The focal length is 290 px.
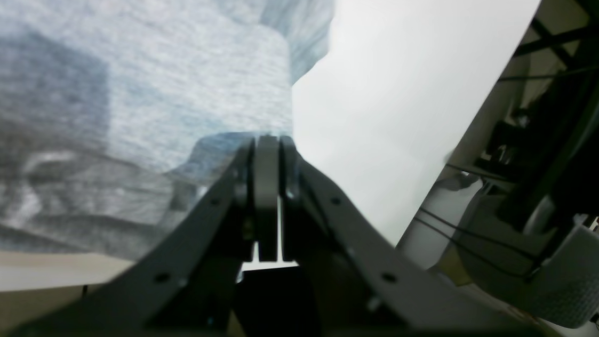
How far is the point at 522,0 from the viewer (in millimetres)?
299

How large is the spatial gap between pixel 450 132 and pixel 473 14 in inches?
4.89

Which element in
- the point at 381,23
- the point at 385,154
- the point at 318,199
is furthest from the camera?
the point at 385,154

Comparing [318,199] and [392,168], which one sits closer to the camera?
[318,199]

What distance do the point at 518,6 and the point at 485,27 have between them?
0.175ft

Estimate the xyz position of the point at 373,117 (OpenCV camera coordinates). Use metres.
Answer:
(0.063, -0.044, 0.253)

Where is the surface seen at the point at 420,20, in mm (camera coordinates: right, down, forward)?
(94, -115, 231)

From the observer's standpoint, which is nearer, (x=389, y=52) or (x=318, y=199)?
(x=318, y=199)

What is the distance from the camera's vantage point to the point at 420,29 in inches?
9.29

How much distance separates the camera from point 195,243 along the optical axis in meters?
0.066

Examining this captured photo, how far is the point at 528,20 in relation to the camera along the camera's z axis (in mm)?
322

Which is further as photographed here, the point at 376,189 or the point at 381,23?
the point at 376,189

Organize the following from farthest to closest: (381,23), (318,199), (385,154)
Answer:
(385,154), (381,23), (318,199)

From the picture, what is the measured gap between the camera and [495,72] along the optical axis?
0.336 metres

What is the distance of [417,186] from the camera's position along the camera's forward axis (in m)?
0.364

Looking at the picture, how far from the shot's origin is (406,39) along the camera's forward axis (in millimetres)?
232

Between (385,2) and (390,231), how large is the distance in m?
0.270

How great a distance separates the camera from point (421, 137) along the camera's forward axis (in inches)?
12.33

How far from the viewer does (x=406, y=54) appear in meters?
0.240

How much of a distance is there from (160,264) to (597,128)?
49.7cm

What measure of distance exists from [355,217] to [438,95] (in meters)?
0.264

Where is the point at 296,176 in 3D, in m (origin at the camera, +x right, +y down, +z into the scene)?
(-0.001, 0.003, 0.095)

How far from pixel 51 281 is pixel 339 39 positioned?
0.230 meters
